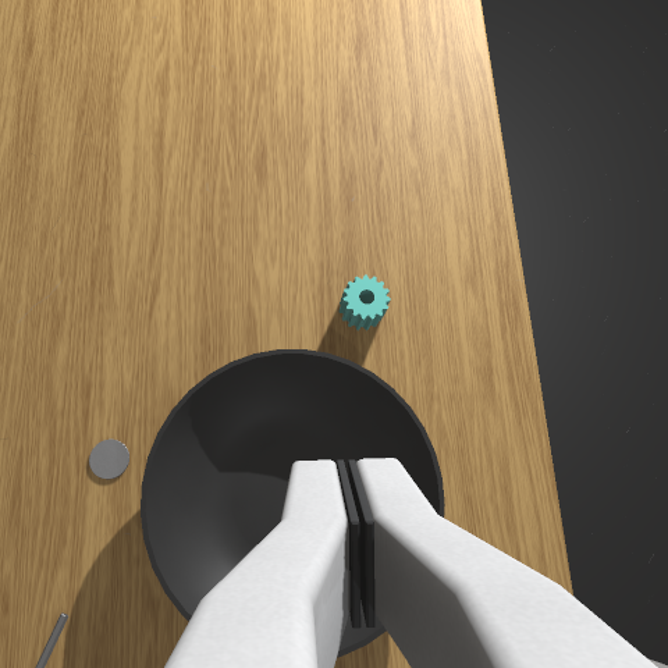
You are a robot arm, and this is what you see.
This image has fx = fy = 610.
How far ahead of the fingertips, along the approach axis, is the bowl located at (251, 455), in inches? I'd say 10.1 inches.
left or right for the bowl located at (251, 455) The answer is left.
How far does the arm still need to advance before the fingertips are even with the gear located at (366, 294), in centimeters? The gear located at (366, 294) is 29.5 centimeters ahead.
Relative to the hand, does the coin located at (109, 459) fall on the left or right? Easy: left.
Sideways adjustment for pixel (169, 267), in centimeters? Looks like 9.5 centimeters to the left.
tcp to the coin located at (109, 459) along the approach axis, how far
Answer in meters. 0.253 meters in the pointing direction.
